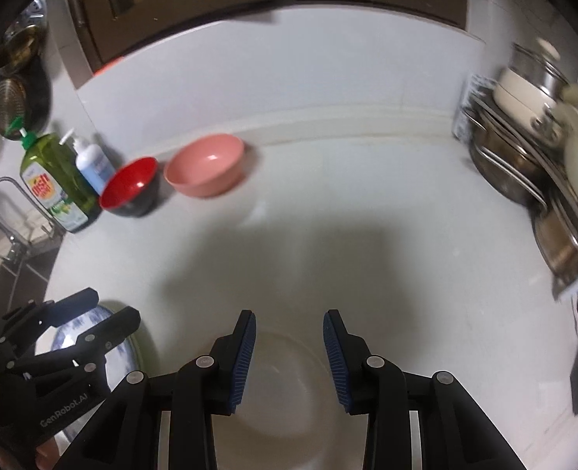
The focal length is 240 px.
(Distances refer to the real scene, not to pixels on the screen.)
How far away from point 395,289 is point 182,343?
9.56 inches

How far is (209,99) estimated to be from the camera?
13.30 inches

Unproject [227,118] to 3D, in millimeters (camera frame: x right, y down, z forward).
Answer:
(-106, -204, 374)

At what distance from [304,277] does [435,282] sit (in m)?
0.155

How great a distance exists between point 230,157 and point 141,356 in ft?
1.022

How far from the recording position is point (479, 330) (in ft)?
0.633

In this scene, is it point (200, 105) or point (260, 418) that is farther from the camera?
point (200, 105)

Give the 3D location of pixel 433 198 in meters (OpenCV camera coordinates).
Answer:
(0.215, -0.058, 0.307)

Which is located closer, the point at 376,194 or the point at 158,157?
the point at 376,194

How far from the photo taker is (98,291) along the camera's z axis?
27.7 centimetres

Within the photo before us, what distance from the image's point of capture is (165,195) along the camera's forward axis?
373 millimetres

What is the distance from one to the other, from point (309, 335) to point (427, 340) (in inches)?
4.97

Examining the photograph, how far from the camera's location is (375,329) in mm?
217

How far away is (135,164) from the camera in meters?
0.349

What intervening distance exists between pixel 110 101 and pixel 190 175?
22.3 cm

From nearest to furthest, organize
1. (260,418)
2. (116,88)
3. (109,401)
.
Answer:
(109,401), (260,418), (116,88)

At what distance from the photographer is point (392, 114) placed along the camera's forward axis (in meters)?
0.376

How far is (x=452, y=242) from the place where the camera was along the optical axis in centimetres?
26.3

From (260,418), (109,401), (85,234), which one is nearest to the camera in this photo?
(109,401)

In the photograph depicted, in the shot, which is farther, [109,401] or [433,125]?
[433,125]

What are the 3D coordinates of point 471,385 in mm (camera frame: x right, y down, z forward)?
(196, 155, 160)

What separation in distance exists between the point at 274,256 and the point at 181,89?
311 millimetres

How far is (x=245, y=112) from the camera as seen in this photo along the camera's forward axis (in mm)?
369
